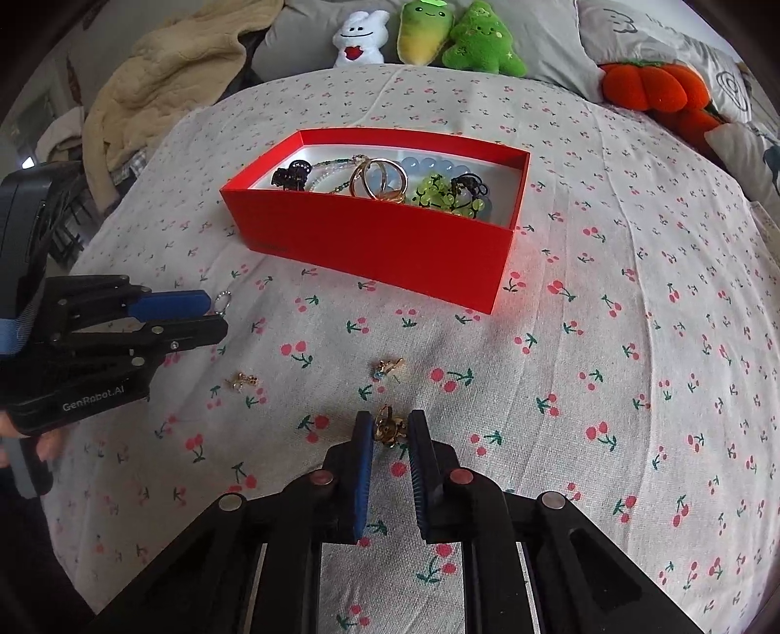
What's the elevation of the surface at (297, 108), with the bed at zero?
It's 29 millimetres up.
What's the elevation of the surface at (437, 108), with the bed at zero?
Its height is 22 millimetres.
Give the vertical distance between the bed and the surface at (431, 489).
It's 42 millimetres up.
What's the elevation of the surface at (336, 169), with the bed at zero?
Its height is 34 millimetres.
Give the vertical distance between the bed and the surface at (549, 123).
Its height is 21 millimetres.
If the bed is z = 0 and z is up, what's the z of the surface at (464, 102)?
It's 30 millimetres up.
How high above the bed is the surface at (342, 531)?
Its height is 51 millimetres.
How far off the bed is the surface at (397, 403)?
It's 0 millimetres up.
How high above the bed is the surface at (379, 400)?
It's 0 millimetres up.
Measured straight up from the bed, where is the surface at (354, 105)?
Its height is 23 millimetres.
